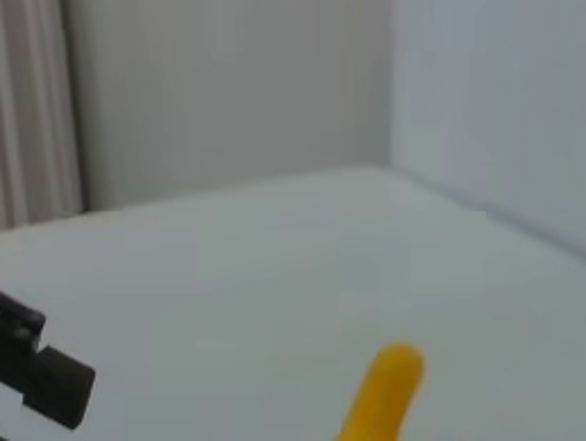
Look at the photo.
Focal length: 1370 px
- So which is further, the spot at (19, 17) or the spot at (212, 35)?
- The spot at (19, 17)
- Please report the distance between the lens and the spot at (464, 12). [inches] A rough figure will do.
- 30 inches
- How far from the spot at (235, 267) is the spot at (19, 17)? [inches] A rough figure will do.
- 31 inches
